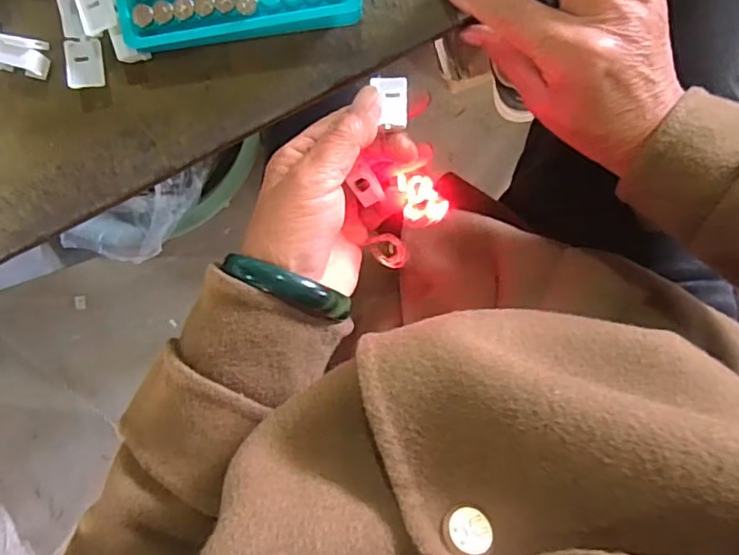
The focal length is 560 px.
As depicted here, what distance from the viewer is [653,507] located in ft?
0.534

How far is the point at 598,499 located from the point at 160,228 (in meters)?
0.809

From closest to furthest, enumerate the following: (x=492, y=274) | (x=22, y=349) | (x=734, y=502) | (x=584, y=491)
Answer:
(x=734, y=502), (x=584, y=491), (x=492, y=274), (x=22, y=349)

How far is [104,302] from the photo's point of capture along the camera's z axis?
43.39 inches

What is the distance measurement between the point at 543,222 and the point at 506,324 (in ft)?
0.867

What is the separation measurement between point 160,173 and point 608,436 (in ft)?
0.879

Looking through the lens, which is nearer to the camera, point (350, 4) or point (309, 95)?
point (350, 4)

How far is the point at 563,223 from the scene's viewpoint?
462 mm

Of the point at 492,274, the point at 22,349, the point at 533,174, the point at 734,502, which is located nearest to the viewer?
the point at 734,502

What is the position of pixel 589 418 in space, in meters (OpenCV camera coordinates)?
(0.065, 0.041, 0.173)

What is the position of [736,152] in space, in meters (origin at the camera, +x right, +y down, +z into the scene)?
(0.180, -0.062, 0.275)

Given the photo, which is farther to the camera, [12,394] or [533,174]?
[12,394]

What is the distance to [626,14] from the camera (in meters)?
0.252

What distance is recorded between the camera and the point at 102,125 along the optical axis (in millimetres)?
318

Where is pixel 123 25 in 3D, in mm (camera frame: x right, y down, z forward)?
(-131, -134, 282)

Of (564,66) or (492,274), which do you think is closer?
(564,66)

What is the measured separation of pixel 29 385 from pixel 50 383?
4.1 centimetres

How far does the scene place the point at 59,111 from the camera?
317 mm

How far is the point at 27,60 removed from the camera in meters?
0.296

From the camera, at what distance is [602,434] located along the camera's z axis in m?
0.170

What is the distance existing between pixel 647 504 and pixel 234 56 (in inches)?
11.08

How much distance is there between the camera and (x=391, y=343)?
0.218m

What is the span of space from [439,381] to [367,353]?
32mm
